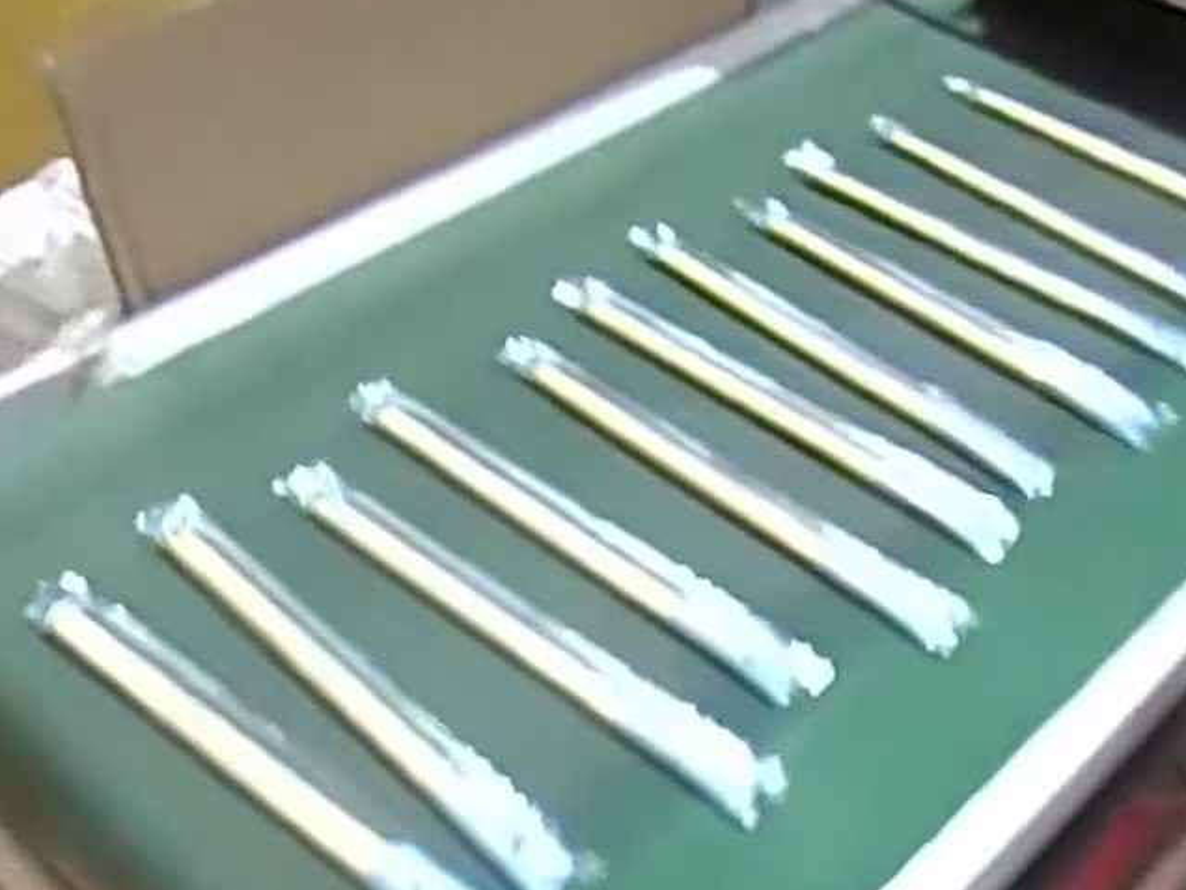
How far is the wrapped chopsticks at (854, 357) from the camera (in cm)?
63.6
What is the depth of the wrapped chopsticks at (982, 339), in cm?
65.7
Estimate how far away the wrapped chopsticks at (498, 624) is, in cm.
52.1
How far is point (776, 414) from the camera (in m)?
0.60
